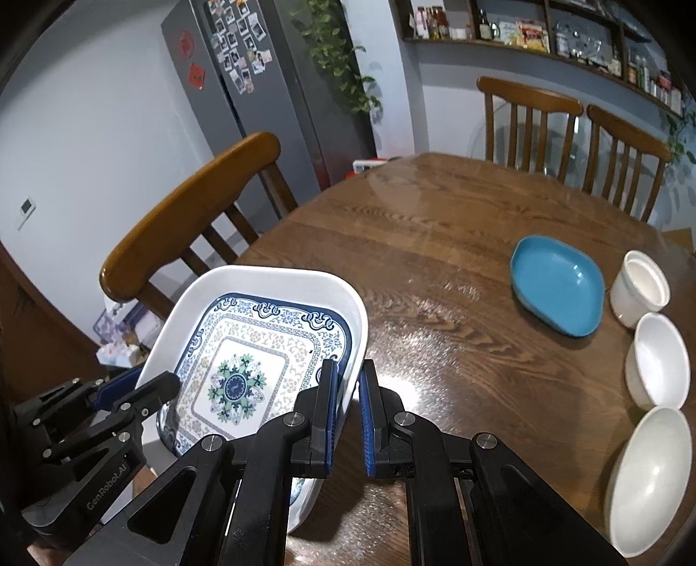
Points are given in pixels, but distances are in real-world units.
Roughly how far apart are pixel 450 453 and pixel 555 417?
0.648ft

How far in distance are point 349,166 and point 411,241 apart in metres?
1.060

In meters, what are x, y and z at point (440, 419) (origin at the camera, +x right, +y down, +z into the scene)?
(0.081, 0.103, 0.202)

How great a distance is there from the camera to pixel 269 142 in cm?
46.3

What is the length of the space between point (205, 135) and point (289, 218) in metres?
1.380

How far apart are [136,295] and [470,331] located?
17.58 inches

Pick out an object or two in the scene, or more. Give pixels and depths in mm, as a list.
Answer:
- blue dish (556, 283): 246 mm

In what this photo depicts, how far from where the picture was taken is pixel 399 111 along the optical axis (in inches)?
40.07

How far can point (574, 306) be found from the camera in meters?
0.221

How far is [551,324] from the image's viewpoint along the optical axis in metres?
0.209

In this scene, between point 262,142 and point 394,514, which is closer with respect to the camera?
point 394,514

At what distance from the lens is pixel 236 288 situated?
0.176m

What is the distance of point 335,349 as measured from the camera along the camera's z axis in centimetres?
13.4

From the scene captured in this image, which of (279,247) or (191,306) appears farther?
(279,247)

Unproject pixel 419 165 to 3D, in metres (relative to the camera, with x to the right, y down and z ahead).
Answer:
(0.149, -0.267, 0.479)

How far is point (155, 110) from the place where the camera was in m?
0.951

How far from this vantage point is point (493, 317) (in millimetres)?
248

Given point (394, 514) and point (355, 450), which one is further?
point (355, 450)
